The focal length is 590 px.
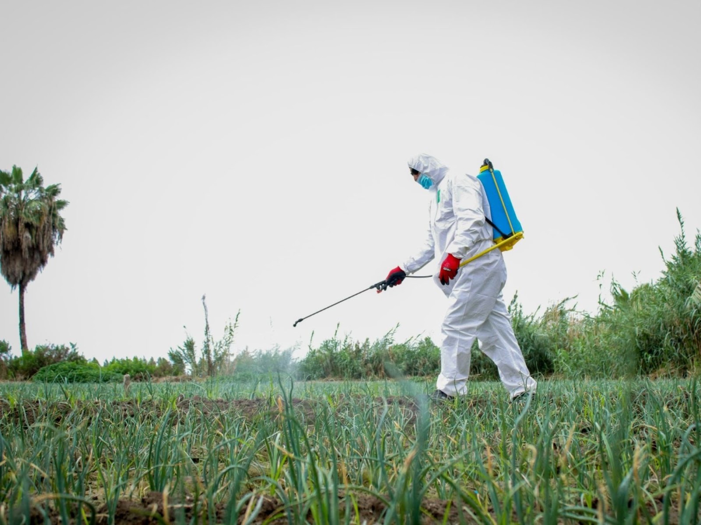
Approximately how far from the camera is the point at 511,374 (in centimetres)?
467

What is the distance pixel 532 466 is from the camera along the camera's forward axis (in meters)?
1.39

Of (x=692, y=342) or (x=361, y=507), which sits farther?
(x=692, y=342)

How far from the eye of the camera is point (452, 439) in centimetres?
198

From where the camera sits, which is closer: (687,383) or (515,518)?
(515,518)

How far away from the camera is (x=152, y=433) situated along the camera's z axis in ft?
7.43

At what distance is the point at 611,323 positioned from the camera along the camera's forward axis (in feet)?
29.6

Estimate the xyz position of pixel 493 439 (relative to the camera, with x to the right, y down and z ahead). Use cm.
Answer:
(53, 66, 220)

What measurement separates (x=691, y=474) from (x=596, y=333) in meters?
10.1

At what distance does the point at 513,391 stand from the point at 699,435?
2882mm

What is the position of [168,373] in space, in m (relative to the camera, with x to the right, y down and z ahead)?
(-4.62, 2.81, 14.93)

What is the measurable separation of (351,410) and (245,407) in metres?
0.74

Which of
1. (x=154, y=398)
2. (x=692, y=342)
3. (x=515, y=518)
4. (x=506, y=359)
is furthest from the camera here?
(x=692, y=342)

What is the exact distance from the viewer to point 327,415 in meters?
2.46

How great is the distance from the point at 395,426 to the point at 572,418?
839 mm

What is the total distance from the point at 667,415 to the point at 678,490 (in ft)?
3.79

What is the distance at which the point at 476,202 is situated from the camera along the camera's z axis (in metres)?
4.71

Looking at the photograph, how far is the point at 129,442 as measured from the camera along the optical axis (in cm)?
206

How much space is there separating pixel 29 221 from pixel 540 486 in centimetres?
3014

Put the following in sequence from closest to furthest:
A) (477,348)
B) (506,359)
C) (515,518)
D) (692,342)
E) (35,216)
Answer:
1. (515,518)
2. (506,359)
3. (692,342)
4. (477,348)
5. (35,216)

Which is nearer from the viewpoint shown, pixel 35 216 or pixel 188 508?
pixel 188 508

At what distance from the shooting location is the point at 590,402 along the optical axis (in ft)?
9.66

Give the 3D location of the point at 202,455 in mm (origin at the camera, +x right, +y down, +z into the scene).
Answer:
(-516, 675, 2057)
